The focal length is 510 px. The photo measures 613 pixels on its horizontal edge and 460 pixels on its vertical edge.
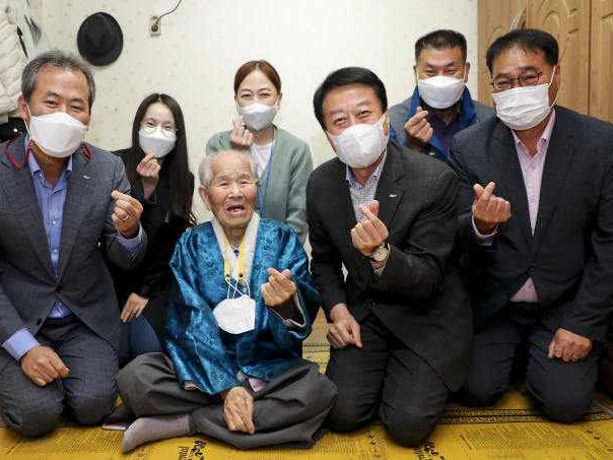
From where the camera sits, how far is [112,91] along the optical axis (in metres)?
4.09

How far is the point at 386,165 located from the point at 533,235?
29.3 inches

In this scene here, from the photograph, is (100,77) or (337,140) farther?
(100,77)

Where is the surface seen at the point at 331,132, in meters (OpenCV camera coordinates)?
(0.10, -0.41, 2.14)

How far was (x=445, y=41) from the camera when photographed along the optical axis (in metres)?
2.83

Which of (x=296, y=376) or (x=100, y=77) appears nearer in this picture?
(x=296, y=376)

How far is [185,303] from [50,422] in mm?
716

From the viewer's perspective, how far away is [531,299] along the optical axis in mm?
2334

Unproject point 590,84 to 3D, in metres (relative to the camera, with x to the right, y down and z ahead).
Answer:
(1.45, -0.74, 2.63)

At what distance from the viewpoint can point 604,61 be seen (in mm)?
2489

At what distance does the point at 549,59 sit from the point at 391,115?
105 cm

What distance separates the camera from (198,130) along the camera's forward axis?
13.6ft

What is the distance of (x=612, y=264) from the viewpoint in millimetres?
2159

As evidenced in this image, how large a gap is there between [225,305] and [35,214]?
881mm

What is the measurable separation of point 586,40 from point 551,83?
69cm

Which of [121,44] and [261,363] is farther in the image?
[121,44]

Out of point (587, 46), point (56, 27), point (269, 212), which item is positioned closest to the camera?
point (587, 46)

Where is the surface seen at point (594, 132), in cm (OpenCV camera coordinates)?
(124, -42, 221)

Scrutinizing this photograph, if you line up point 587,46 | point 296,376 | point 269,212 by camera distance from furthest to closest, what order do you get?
1. point 269,212
2. point 587,46
3. point 296,376

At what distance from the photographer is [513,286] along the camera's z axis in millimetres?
2304

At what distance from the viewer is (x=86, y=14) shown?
4013 mm

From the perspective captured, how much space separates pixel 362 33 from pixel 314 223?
7.78ft

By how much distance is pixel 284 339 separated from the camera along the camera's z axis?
206 centimetres
